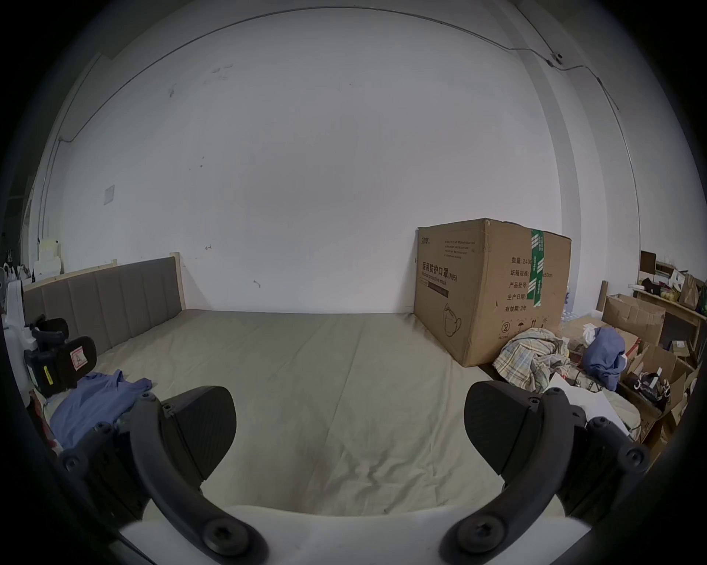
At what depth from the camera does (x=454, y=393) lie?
49.0cm

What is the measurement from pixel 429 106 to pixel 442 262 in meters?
1.033

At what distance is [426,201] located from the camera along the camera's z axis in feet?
3.573

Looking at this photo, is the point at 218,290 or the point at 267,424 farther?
the point at 218,290

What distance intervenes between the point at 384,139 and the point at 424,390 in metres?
1.219

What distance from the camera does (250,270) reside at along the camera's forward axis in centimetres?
112.9

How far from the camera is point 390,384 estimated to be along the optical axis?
55.4cm

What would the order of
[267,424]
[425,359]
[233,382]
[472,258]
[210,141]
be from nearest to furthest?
[267,424] → [233,382] → [472,258] → [425,359] → [210,141]

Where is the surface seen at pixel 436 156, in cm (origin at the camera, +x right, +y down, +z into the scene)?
(48.7, -75.0, 102.9)

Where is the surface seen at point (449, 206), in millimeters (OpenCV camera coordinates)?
(562, -447, 1096)

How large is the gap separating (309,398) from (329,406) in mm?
59

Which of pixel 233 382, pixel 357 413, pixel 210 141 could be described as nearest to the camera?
pixel 357 413

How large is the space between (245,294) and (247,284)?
6.3 cm

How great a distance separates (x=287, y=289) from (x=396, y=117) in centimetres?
121.2

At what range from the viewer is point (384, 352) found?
744mm

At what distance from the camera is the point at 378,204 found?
3.572 ft

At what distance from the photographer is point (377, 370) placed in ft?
2.059

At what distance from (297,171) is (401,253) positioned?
74.9cm

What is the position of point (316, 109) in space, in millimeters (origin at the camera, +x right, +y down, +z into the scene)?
(-222, -1031, 950)

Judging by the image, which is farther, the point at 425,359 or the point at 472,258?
the point at 425,359

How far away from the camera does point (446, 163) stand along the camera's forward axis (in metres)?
1.039

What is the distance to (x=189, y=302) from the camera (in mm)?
1135

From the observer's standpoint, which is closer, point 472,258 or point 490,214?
point 472,258
